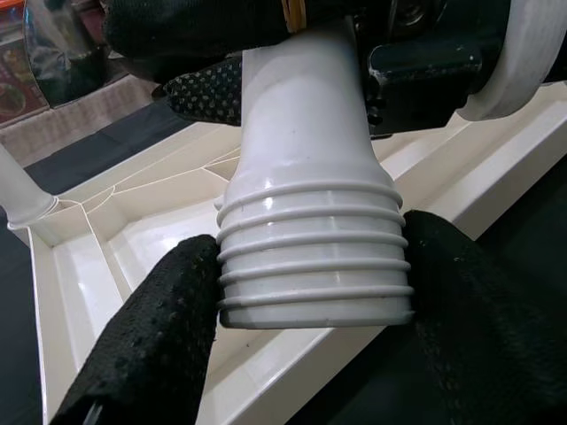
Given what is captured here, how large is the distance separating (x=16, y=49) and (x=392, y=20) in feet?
3.60

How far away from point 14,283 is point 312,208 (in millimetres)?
387

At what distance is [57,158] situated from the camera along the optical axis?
2.018ft

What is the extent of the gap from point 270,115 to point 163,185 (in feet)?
0.97

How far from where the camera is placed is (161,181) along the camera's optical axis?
0.36 metres

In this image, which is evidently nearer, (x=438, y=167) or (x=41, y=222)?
(x=438, y=167)

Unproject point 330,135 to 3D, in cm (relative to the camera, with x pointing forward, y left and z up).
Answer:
(8.5, -1.1, 1.8)

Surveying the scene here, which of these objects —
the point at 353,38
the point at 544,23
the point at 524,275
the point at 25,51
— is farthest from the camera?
the point at 25,51

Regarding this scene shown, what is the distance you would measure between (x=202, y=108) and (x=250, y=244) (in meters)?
0.10

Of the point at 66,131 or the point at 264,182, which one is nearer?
the point at 264,182

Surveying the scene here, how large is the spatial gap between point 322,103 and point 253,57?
2.7cm

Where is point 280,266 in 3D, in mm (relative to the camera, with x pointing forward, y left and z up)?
(73, 1, -11)

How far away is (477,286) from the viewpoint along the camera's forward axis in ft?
0.22

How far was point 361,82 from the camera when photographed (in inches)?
3.92

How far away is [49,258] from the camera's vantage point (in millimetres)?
335

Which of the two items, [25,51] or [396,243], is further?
[25,51]

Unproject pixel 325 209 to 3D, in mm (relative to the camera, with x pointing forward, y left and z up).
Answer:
(74, -8, 0)

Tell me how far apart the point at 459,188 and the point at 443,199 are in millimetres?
14

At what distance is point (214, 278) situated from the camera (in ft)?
0.28

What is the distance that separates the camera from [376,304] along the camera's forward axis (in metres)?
0.07

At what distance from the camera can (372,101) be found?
102 millimetres

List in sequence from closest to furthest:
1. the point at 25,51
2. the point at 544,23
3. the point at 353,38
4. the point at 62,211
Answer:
the point at 544,23 → the point at 353,38 → the point at 62,211 → the point at 25,51

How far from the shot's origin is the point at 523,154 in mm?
243
